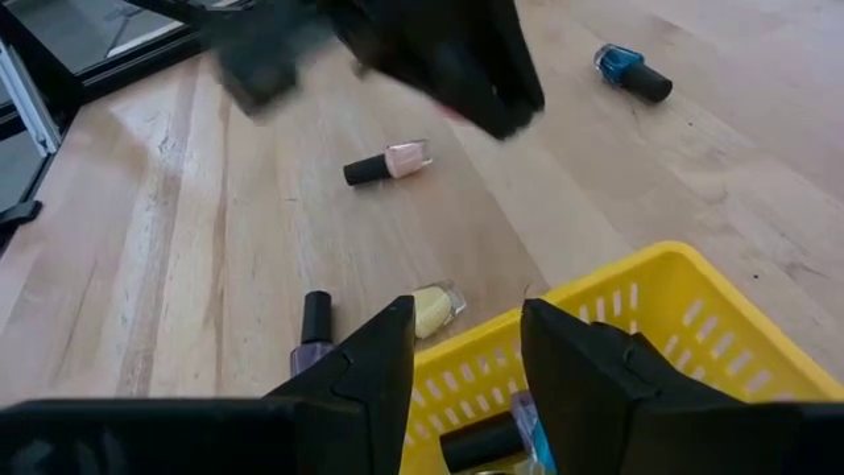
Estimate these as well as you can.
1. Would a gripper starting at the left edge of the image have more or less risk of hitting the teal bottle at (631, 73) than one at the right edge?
Less.
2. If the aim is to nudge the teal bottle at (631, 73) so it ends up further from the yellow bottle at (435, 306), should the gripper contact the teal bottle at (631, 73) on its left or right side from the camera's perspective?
Left.
